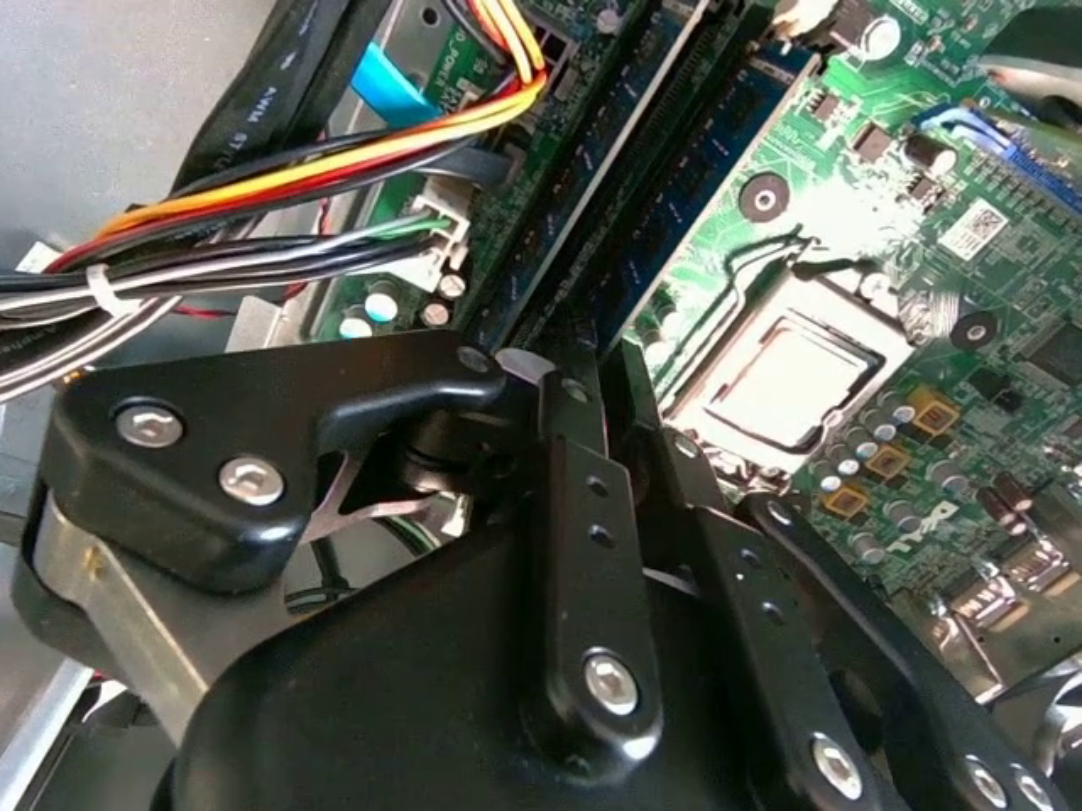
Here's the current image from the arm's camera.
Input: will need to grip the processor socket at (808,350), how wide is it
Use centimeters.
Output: 5.5 cm
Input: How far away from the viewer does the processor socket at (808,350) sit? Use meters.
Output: 0.177 m
